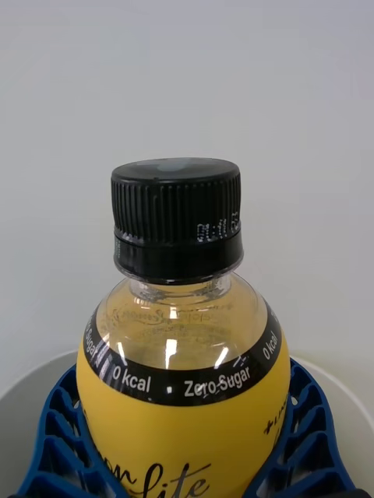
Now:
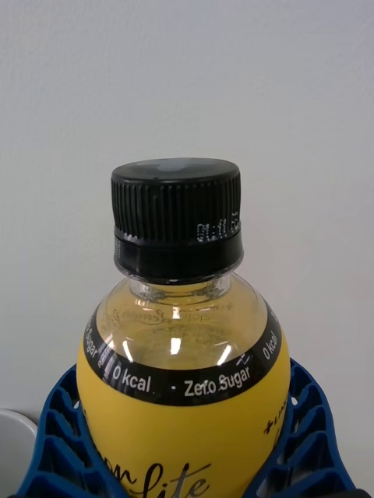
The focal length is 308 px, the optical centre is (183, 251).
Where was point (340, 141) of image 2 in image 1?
[354, 143]
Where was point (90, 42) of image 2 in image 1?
[173, 82]
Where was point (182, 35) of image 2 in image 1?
[239, 73]
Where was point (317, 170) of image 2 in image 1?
[338, 164]
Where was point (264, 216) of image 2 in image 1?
[300, 198]
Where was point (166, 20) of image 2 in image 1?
[226, 64]
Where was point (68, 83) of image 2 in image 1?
[158, 113]
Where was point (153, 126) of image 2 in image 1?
[219, 139]
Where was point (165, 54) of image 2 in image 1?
[227, 88]
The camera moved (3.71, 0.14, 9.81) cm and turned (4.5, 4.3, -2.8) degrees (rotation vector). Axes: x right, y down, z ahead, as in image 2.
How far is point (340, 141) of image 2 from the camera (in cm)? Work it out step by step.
Match in image 1: (354, 143)
Lens distortion: small
Without the rotation = (354, 143) rotated by (-4.5, -4.3, 2.8) degrees = (326, 180)
Shift in y = 180 - 141 = 39 px
Pixels from centre = 180 - 251 = -71 px
Depth = (focal length · move down - pixels from centre · move ahead) / shift = (308 · 0.14 - (-71) · 9.81) / 39 = (43.12 - (-696.51)) / 39 = 739.63 / 39 = 19.0 cm
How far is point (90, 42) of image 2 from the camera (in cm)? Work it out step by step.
Match in image 1: (173, 82)
Lens distortion: too large to triangulate
Estimated depth ≈ 20.3 cm
